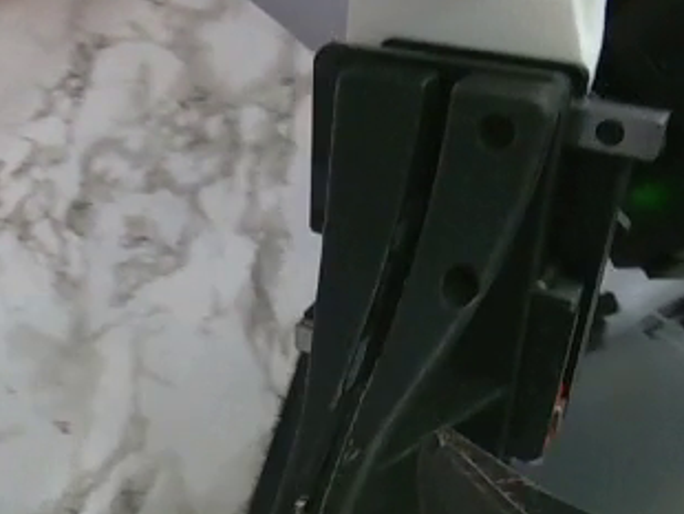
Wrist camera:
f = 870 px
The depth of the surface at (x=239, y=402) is 48 cm.
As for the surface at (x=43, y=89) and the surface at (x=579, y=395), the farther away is the surface at (x=579, y=395).
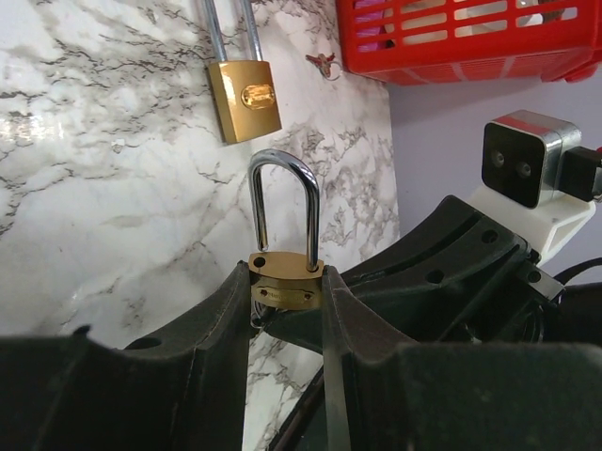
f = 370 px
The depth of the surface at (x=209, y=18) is 20 cm.
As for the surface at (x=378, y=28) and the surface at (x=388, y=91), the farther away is the surface at (x=388, y=91).
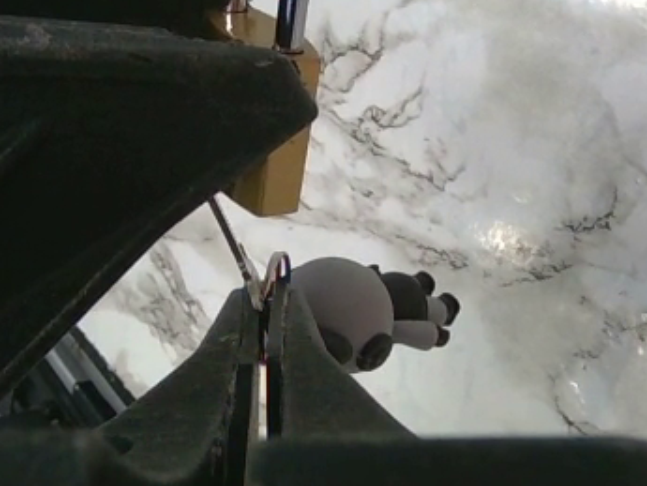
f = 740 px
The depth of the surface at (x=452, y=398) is 25 cm.
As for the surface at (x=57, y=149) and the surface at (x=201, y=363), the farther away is the surface at (x=201, y=363).
